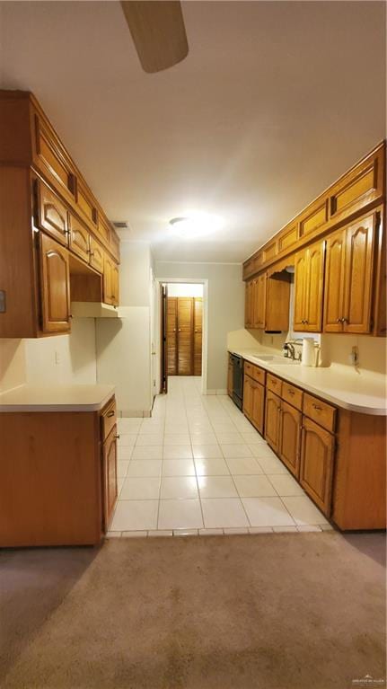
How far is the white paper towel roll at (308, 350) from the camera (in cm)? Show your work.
Edge pixels: (308, 337), (307, 366)
True size ~ 30.4 cm
Size in pixels = sqrt((308 - 307)**2 + (366 - 337)**2) = 29 px
Focal length ~ 280 px
Depth = focal length * true size / size in pixels = 280 * 30.4 / 29 = 293.5 cm
